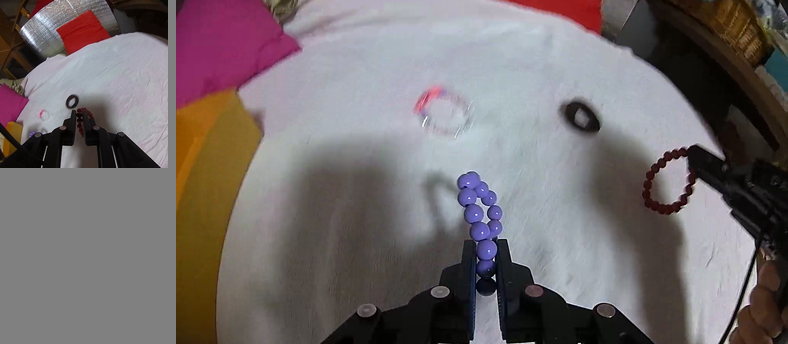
Q1. Depth to point (21, 80), please. Measure in cm. Tell me briefly.
A1. Point (21, 80) sits about 72.9 centimeters away.

Q2. Depth to point (24, 93), please. Measure in cm. Tell me briefly.
A2. Point (24, 93) sits about 55.4 centimeters away.

Q3. Depth to point (32, 65), please. Measure in cm. Tell me briefly.
A3. Point (32, 65) sits about 80.2 centimeters away.

Q4. Depth to point (107, 29), please. Measure in cm. Tell me briefly.
A4. Point (107, 29) sits about 70.3 centimeters away.

Q5. Depth to point (78, 71), please. Measure in cm. Tell me briefly.
A5. Point (78, 71) sits about 35.5 centimeters away.

Q6. Depth to point (73, 101), please. Measure in cm. Tell me briefly.
A6. Point (73, 101) sits about 24.7 centimeters away.

Q7. What is the Euclidean distance between point (78, 71) and point (107, 29), in cm? Tell me briefly.
A7. I'd say 69.7 centimeters.

Q8. Point (53, 133) is how far from point (73, 101), in cm? Tell me briefly.
A8. 18.6 centimeters or so.

